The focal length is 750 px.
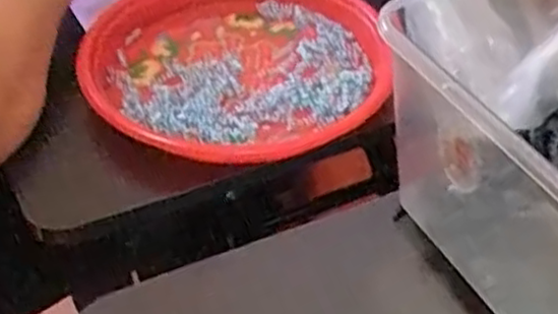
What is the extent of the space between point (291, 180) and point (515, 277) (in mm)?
192

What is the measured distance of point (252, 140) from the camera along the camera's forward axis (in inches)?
20.51

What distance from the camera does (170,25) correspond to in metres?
0.655

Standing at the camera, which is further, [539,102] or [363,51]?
[363,51]

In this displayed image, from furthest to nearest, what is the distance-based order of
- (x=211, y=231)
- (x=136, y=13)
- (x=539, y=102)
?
(x=136, y=13) → (x=211, y=231) → (x=539, y=102)

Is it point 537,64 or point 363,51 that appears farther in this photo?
point 363,51

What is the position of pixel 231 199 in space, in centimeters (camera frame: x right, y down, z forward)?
(-3.5, 3.1, 54.7)

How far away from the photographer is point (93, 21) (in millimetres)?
676

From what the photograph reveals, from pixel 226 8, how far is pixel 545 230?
15.22 inches

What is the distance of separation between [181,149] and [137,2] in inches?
7.96

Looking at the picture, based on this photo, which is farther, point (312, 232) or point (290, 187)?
point (290, 187)

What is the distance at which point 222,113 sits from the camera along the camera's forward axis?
558 millimetres

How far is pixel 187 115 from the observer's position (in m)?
0.551

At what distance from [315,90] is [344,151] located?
0.057 m

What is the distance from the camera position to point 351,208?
505 millimetres

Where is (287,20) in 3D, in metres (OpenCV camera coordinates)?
(0.007, -0.122, 0.671)

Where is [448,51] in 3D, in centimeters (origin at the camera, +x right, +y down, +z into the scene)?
(12.6, -7.8, 55.4)

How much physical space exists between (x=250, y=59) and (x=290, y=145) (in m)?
0.129

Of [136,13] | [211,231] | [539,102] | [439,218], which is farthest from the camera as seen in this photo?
[136,13]

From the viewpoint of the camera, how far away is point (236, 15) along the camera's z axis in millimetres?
676

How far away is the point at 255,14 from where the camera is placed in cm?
69.1

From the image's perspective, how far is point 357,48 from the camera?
0.625m

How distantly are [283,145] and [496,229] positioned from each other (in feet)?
0.527
